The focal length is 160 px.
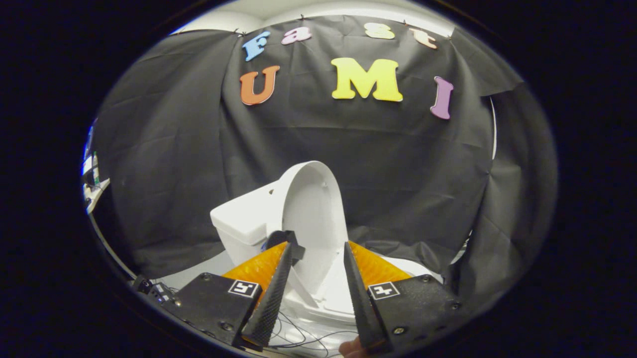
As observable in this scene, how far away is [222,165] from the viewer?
106.5 centimetres

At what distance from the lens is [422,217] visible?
0.951 metres

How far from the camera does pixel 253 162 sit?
114.1cm

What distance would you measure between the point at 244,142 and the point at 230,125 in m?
0.220

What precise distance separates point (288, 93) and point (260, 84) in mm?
268

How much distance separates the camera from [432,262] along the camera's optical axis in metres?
0.832

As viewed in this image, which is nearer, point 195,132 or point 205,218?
point 195,132

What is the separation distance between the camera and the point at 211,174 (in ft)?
3.225

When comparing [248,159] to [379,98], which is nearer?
[379,98]

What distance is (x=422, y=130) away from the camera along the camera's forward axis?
775mm

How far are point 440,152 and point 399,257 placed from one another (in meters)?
0.957

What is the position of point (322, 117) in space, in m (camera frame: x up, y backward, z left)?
(0.455, -0.921, 0.005)

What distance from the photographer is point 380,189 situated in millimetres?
1008

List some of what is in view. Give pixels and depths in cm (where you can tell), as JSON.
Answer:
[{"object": "white tank", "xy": [241, 218], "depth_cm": 24.3}, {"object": "white toilet", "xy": [323, 303]}]

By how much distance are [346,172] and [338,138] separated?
25.6 centimetres

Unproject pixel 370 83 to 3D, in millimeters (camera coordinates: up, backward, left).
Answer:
(648, -726, -274)

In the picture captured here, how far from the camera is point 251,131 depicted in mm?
1037

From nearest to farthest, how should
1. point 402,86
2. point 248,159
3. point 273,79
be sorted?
1. point 402,86
2. point 273,79
3. point 248,159
